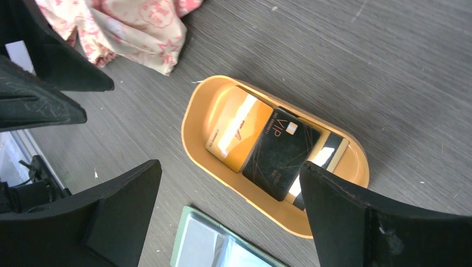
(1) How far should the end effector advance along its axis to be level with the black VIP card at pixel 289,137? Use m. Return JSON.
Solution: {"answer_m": 0.073}
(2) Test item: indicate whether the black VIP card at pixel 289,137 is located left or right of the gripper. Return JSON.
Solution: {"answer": "right"}
